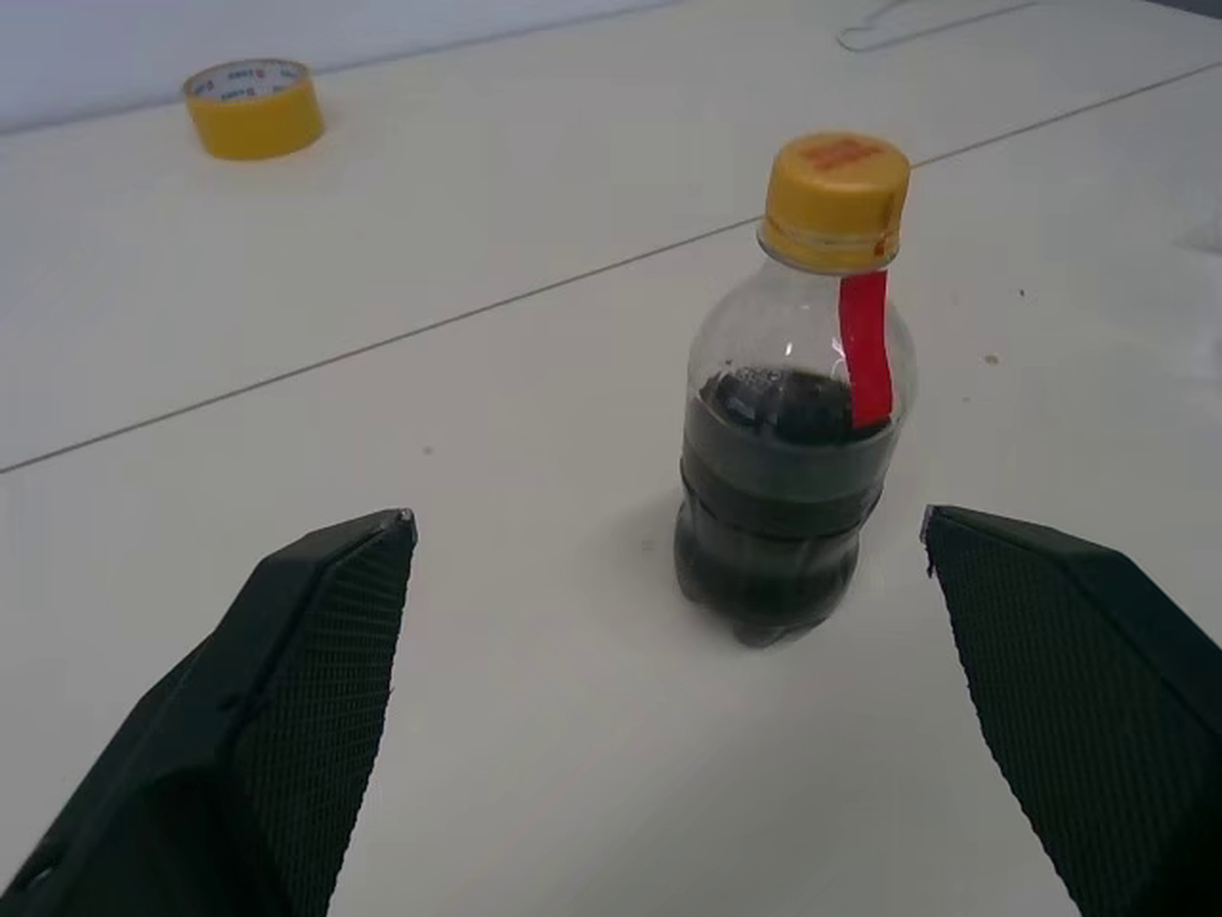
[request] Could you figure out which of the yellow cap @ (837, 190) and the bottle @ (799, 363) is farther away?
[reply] bottle
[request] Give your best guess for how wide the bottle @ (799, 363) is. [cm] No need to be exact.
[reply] 6
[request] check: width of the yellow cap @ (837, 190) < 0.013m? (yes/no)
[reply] no
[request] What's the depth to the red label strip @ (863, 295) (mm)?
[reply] 167
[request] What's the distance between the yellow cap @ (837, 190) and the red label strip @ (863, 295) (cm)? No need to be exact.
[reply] 3
